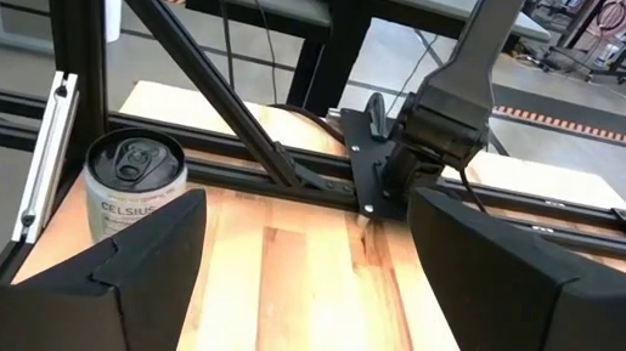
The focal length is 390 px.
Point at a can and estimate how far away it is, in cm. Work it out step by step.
Pixel: (136, 164)
Edge pixels: (86, 197), (180, 145)
Size in the image = √((180 − 86)² + (197 − 145)²) = 107 px
True size ≈ 6.0 cm
Distance from the camera = focal length × true size ÷ size in the image = 390 × 6.0 ÷ 107 = 21.9 cm
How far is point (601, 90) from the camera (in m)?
3.60
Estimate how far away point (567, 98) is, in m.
3.25
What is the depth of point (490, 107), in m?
0.38
